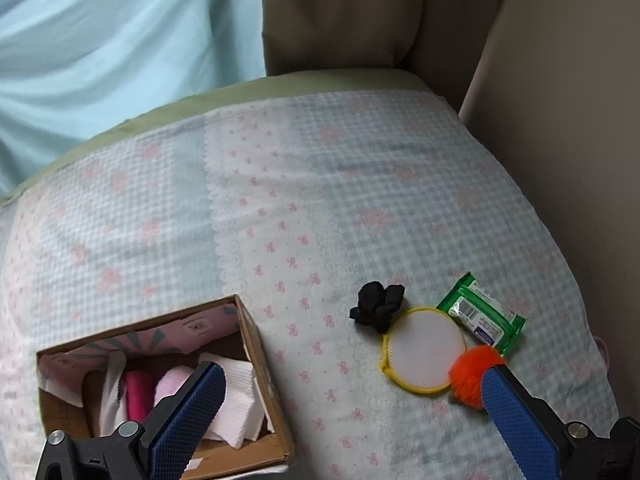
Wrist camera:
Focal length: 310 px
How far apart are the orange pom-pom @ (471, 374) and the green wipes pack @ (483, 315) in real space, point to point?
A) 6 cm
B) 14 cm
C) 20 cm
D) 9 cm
D
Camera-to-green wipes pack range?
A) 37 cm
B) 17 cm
A
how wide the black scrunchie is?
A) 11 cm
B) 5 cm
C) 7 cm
B
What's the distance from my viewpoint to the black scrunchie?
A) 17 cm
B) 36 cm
B
